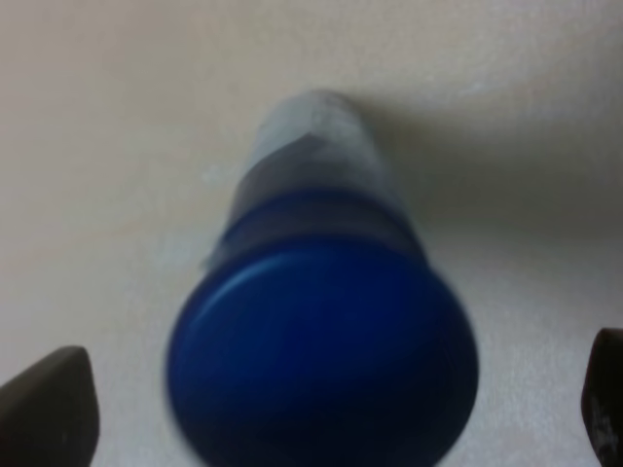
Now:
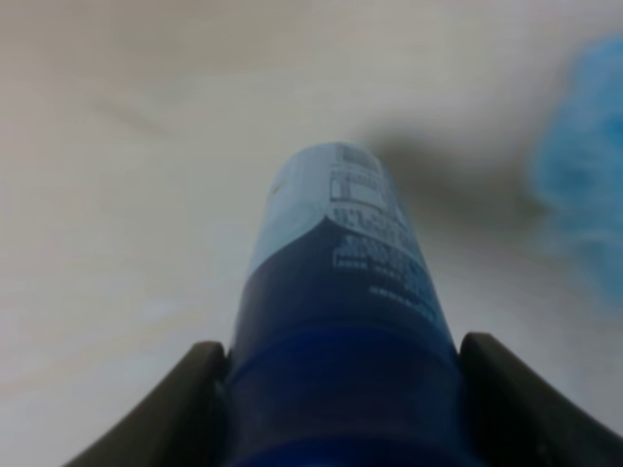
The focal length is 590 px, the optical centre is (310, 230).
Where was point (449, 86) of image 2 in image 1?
out of view
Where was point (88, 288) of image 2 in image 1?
[105, 149]
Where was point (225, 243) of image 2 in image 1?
[285, 105]
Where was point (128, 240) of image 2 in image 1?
[159, 89]
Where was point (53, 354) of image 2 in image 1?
[59, 230]
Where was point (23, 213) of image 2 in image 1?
[25, 40]
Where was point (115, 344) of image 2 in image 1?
[137, 225]
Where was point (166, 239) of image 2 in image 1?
[209, 93]
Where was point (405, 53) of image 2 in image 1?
out of view
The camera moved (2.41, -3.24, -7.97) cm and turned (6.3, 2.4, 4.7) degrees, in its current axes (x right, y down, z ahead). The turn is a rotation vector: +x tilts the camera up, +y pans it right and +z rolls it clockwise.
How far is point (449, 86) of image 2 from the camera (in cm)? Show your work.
Match in image 1: out of view, so can't triangulate
Depth by eye ≈ 33.5 cm
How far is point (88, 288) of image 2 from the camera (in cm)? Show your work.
Match in image 1: (105, 149)
Lens distortion: small
With the camera's turn undone = (105, 149) rotated by (-6.3, -2.4, -4.7) degrees = (75, 232)
Disparity in y = 232 - 288 = -56 px
Pixels from centre = 232 - 230 = 2 px
Depth = (focal length × move down - pixels from centre × move ahead) / disparity = (590 × (-3.24) - 2 × (-7.97)) / (-56) = (-1911.6 - (-15.94)) / (-56) = -1895.66 / (-56) = 33.9 cm
